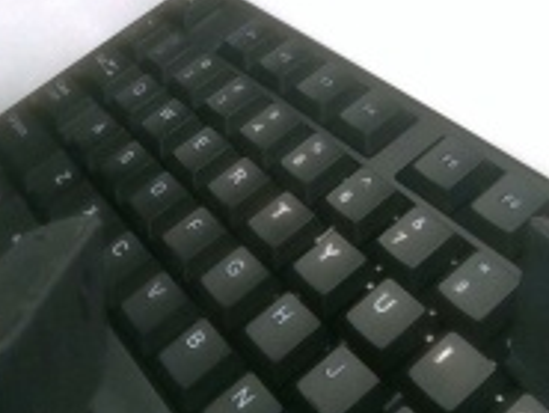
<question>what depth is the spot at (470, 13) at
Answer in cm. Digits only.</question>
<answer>23.4</answer>
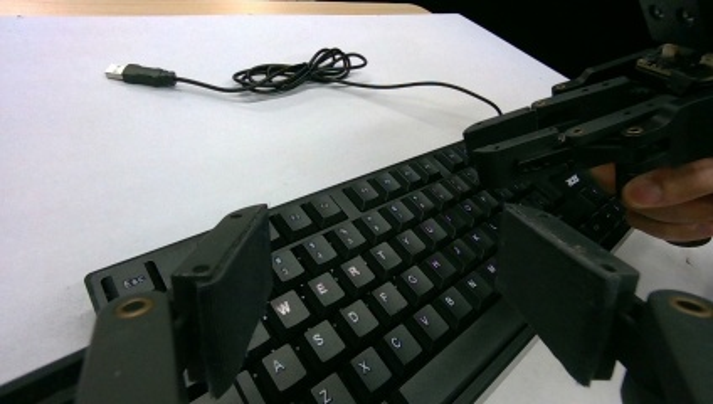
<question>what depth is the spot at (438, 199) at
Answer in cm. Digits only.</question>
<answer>22.7</answer>
